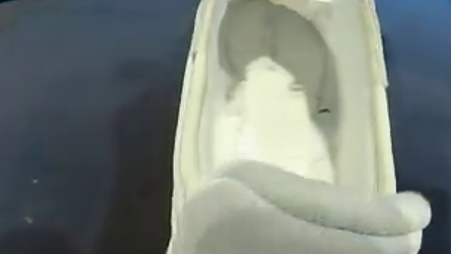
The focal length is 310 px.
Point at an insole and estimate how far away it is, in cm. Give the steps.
Location: (275, 118)
Edge pixels: (227, 86), (325, 92)
Apparent size = √((325 − 227)² + (92 − 86)²) = 98 px
Physical size ≈ 6.3 cm
Distance = focal length × physical size / apparent size = 310 × 6.3 / 98 = 19.9 cm
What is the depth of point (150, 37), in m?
0.26
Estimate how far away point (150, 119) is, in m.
0.20
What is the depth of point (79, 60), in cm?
23.6
